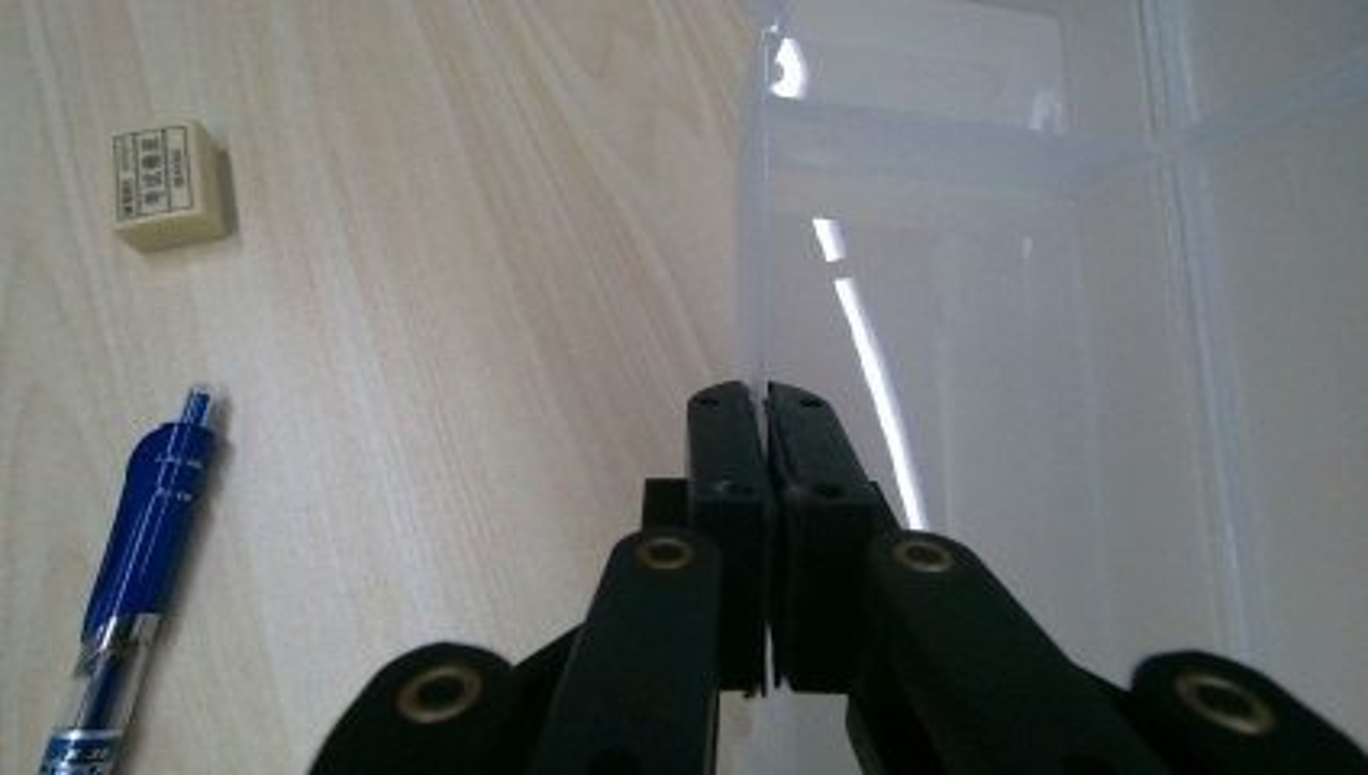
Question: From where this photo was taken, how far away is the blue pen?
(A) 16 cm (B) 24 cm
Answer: (A)

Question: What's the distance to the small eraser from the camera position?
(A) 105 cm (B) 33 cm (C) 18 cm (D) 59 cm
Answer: (C)

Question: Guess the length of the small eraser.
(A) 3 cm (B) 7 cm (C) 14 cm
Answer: (A)

